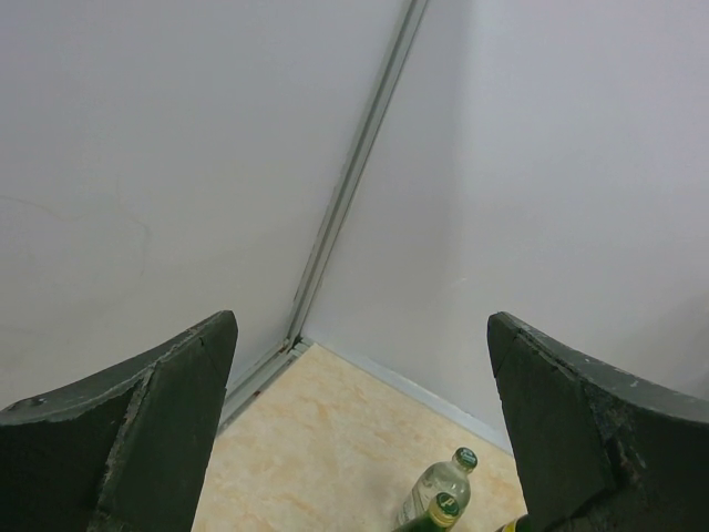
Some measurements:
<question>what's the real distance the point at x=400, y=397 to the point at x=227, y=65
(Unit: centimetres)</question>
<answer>roughly 65.7 centimetres</answer>
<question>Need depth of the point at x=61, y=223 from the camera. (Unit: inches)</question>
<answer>roughly 11.4 inches</answer>
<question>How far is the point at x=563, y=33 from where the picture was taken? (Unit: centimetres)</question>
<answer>roughly 61.0 centimetres</answer>
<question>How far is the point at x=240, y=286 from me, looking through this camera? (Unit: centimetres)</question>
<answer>roughly 59.7 centimetres</answer>
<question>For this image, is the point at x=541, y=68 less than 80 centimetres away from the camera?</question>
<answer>yes</answer>
